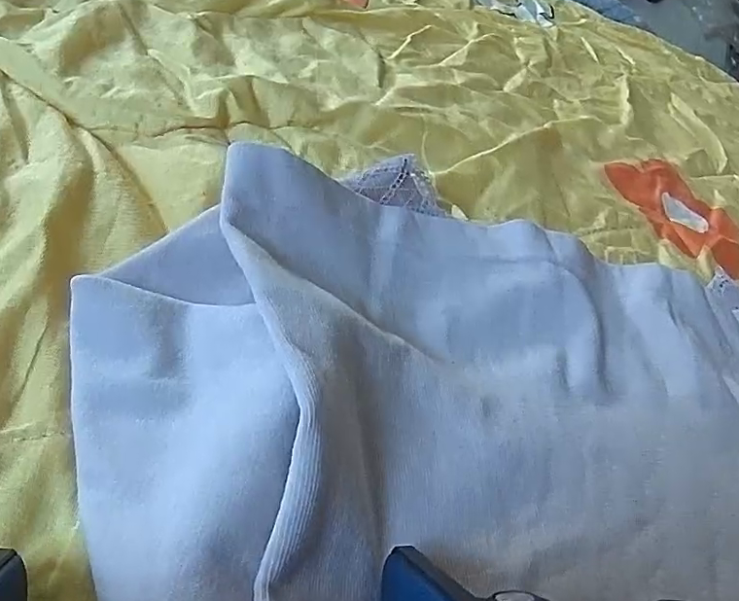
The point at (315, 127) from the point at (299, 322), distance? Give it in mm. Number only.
158
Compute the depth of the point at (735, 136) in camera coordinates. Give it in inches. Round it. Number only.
22
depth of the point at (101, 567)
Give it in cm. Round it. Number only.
13
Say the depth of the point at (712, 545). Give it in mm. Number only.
208
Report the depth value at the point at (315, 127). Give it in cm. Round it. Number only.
31
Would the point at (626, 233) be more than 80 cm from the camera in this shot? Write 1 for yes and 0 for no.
0
